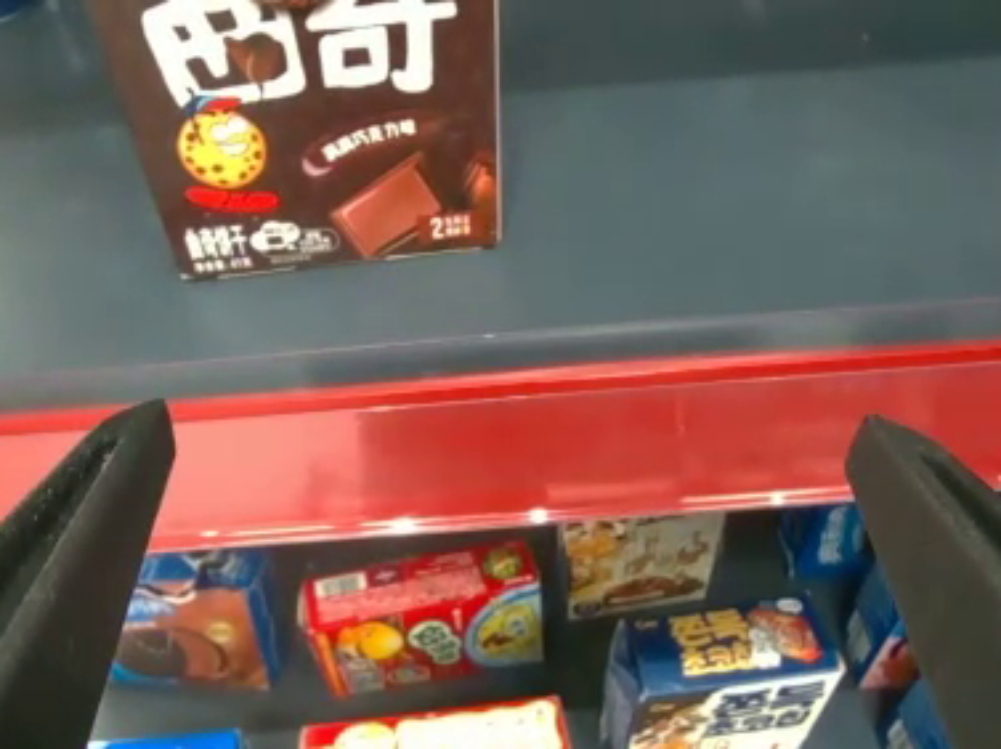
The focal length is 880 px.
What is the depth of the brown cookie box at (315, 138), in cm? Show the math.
Actual span ≈ 9.2 cm
Endpoints: (135, 140), (499, 136)
Span in the image = √((499 − 135)² + (140 − 136)²) = 364 px
Distance = focal length × actual span / span in the image = 880 × 9.2 / 364 = 22.2 cm
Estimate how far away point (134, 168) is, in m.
0.297
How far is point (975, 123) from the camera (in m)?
0.290
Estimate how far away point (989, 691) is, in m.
0.092
